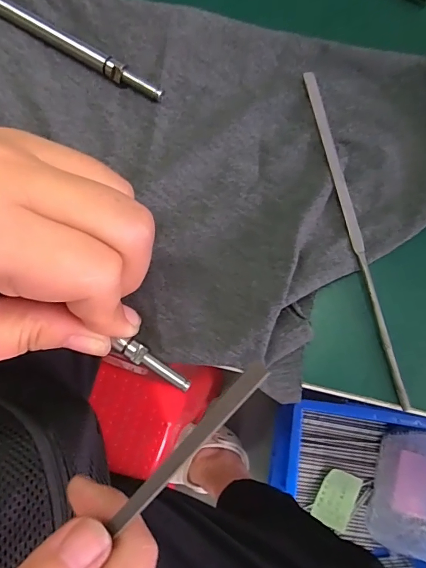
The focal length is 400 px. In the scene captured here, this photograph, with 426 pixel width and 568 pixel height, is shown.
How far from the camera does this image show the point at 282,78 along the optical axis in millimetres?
174

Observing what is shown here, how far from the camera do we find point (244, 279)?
15.2cm

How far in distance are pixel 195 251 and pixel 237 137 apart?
0.05 meters

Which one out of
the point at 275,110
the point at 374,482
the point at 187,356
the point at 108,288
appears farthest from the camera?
the point at 374,482

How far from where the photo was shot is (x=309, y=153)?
0.547 feet

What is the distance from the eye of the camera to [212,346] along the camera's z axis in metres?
0.14

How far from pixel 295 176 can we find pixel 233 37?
0.220ft

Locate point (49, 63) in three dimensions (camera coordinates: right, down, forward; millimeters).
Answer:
(-71, -96, 175)

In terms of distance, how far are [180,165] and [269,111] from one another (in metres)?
0.04

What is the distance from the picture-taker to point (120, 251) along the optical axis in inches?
4.79

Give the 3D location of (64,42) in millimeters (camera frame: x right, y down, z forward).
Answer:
(-63, -103, 171)

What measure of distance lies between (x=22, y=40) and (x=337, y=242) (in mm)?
165

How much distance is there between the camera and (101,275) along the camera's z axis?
114mm

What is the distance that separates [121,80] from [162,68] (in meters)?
0.02

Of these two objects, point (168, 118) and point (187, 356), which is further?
point (168, 118)

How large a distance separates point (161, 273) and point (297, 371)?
64 millimetres

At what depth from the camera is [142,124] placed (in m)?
0.17

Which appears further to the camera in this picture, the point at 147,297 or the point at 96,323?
the point at 147,297

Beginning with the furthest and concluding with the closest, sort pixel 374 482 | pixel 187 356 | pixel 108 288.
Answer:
pixel 374 482 → pixel 187 356 → pixel 108 288

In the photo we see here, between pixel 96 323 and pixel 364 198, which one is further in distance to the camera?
pixel 364 198

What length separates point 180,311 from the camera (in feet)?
0.49

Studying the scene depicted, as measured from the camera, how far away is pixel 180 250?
0.518ft

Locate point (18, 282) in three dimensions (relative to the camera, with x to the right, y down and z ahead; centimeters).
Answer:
(-5.1, 0.0, 10.5)
